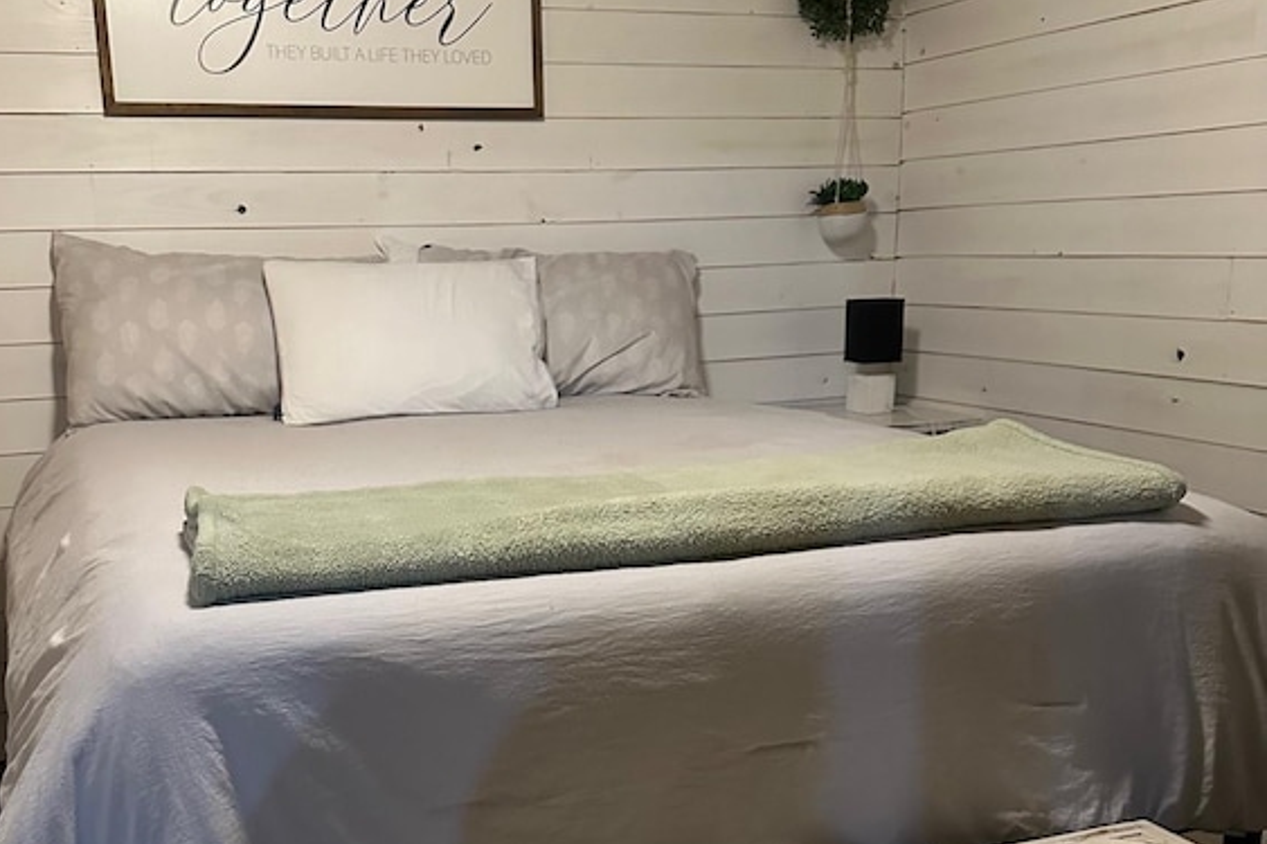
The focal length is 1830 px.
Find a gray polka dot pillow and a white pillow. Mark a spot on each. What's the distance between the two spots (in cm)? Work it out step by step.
Gray polka dot pillow: pixel (163, 334), depth ≈ 322.8 cm
White pillow: pixel (408, 338), depth ≈ 320.5 cm
Difference in the image plane ≈ 43.3 cm
Depth difference = 322.8 - 320.5 = 2.3 cm
Straight-line distance = sqrt(difference in the image plane^2 + depth difference^2) = sqrt(43.3^2 + 2.3^2) = 43.4 cm
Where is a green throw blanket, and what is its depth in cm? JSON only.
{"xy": [651, 516], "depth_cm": 215.6}
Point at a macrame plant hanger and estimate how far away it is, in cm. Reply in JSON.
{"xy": [849, 57], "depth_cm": 388.7}
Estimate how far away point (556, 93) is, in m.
3.67
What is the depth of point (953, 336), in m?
3.87
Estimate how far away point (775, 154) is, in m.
3.87
